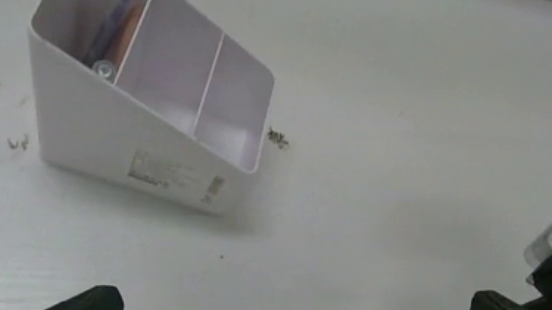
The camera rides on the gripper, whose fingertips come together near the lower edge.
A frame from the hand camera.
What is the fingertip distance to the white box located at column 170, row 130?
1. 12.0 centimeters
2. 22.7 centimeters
2
